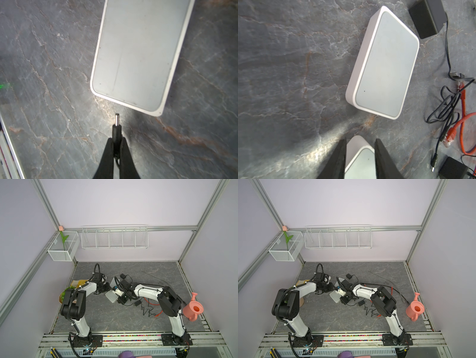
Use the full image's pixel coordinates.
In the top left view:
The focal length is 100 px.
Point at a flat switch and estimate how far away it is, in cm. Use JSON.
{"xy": [138, 54], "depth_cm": 8.5}
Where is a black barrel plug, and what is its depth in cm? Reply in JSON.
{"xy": [116, 122], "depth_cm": 9.2}
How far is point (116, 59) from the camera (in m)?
0.092
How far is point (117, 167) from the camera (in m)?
0.062
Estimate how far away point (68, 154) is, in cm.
14.3
